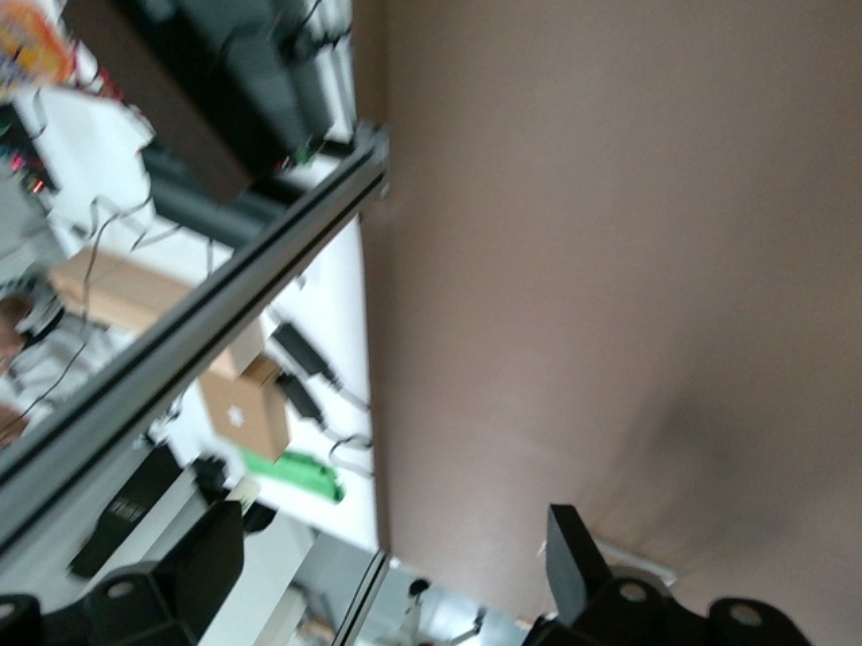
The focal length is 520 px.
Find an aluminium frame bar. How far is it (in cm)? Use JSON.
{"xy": [202, 364], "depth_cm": 33.4}
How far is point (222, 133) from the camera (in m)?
0.50
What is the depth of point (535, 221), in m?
0.59
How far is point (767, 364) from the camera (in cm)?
59.3
